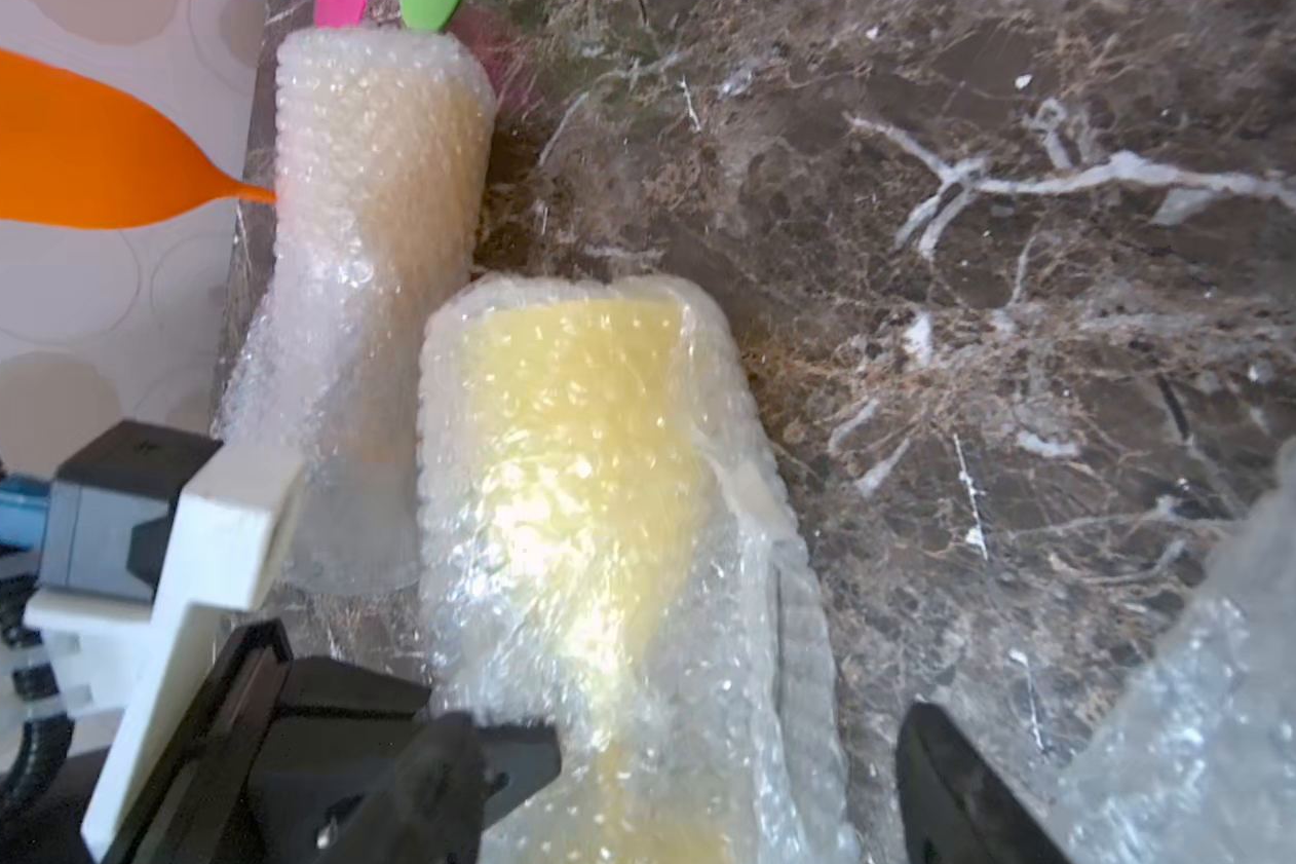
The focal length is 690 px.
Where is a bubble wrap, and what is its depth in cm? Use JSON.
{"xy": [619, 593], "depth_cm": 20.4}
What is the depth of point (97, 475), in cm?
15.2
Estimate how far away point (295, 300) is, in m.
0.311
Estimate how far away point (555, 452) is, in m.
0.203
